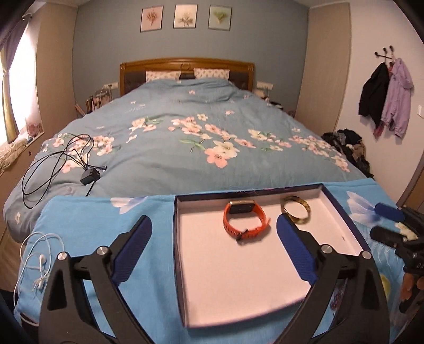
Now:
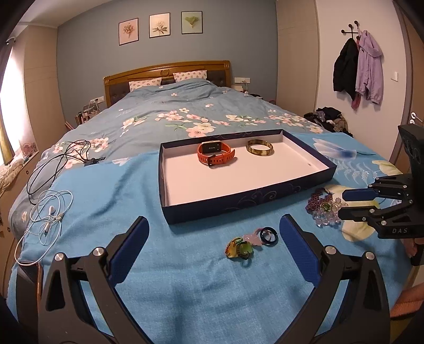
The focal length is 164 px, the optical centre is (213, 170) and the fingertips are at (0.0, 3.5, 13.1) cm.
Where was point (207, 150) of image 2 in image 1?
[235, 211]
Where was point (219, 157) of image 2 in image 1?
[251, 232]
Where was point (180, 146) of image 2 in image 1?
[201, 200]
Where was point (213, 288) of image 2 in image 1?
out of view
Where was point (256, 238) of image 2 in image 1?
out of view
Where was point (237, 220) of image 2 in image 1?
[261, 324]
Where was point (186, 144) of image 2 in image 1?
[209, 199]
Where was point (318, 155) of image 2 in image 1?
[354, 229]
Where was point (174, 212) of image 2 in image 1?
[197, 328]
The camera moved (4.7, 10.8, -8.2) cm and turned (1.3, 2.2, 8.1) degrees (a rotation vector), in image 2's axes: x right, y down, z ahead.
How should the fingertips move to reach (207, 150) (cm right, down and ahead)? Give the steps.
Match in image 1: (235, 211)
Lens distortion: small
Corrected for the turn = (235, 211) rotated by (-1.3, -2.2, -8.1) degrees = (235, 212)
Disparity in y = 212 - 150 = 62 px
Pixels from centre = 212 - 170 = 42 px
Depth = (focal length · move down - pixels from centre · move ahead) / disparity = (164 · 10.8 - 42 · (-8.2)) / 62 = (1771.2 - (-344.4)) / 62 = 2115.6 / 62 = 34.1 cm
Right of the camera ≈ -1.4 cm
Down from the camera ≈ -4.2 cm
Offset = (right, down, depth) - fingertips = (-1.4, -4.2, 34.1) - (0.0, 3.5, 13.1) = (-1.4, -7.7, 21.0) cm
Between the fingers? no
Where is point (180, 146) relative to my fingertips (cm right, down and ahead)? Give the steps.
Match in image 1: (201, 200)
Lens distortion: small
Corrected for the turn = (201, 200) rotated by (-1.3, -2.2, -8.1) degrees = (199, 206)
Disparity in y = 206 - 146 = 60 px
Pixels from centre = 206 - 170 = 36 px
Depth = (focal length · move down - pixels from centre · move ahead) / disparity = (164 · 10.8 - 36 · (-8.2)) / 60 = (1771.2 - (-295.2)) / 60 = 2066.4 / 60 = 34.4 cm
Right of the camera ≈ -7.1 cm
Down from the camera ≈ -5.2 cm
Offset = (right, down, depth) - fingertips = (-7.1, -5.2, 34.4) - (0.0, 3.5, 13.1) = (-7.1, -8.7, 21.3) cm
Between the fingers? no
